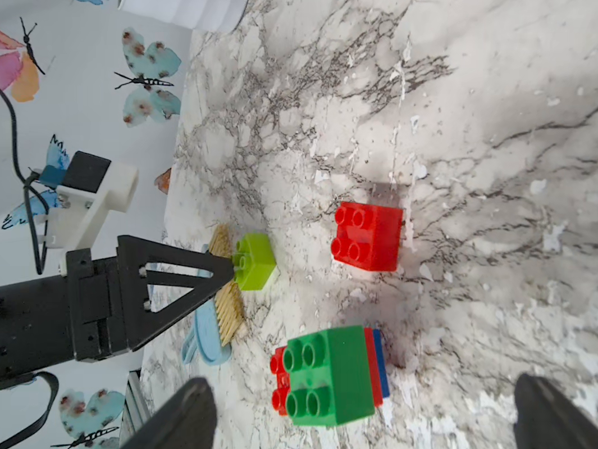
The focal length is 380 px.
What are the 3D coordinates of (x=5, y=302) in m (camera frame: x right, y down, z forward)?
(-0.172, 0.041, 0.260)

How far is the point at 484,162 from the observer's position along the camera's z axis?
6.15 inches

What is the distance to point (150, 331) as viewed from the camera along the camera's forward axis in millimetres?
254

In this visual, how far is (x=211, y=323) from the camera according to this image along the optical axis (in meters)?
0.41

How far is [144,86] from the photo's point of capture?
67.6 cm

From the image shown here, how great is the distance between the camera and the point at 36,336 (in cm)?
25.6

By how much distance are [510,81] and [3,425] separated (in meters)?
0.80

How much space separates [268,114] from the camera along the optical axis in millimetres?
354

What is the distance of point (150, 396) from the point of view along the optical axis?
1.989 feet

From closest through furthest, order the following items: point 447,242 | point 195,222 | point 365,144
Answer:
point 447,242, point 365,144, point 195,222

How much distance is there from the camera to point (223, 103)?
0.47m

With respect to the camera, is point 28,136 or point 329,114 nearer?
point 329,114

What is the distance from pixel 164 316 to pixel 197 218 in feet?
0.82

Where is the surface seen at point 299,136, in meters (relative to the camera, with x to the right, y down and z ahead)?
(0.002, -0.066, 0.299)

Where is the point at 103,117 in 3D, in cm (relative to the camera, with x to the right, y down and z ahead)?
(-31.2, -16.6, 65.7)

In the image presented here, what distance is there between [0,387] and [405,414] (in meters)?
0.23

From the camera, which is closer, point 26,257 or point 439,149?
point 439,149

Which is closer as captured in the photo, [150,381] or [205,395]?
[205,395]

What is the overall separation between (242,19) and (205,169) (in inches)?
6.87

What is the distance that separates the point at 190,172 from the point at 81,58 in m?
0.27

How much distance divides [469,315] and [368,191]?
0.09 m

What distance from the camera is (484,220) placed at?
15.5cm

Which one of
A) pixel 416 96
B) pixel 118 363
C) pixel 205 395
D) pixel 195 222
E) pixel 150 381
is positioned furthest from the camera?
pixel 118 363
